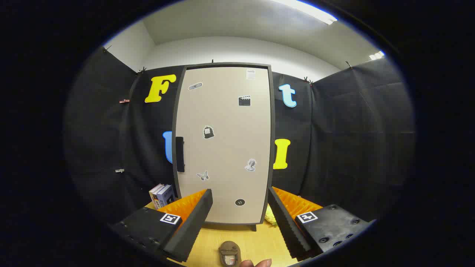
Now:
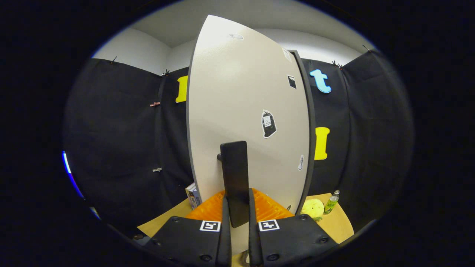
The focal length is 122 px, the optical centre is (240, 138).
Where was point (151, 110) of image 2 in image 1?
[120, 107]
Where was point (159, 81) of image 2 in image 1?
[134, 77]
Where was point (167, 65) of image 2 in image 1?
[146, 62]
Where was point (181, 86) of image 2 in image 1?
[153, 86]
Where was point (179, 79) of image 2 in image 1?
[152, 78]
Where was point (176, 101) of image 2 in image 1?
[145, 100]
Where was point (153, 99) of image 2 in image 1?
[123, 96]
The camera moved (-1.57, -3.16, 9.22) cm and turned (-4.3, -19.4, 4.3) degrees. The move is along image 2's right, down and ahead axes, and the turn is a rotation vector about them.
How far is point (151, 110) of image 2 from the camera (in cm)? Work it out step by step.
Same point in image 1: (120, 107)
Lens distortion: too large to triangulate
Depth ~ 86.7 cm
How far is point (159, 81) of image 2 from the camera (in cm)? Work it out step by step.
Same point in image 1: (134, 77)
Lens distortion: too large to triangulate
Depth ~ 91.4 cm
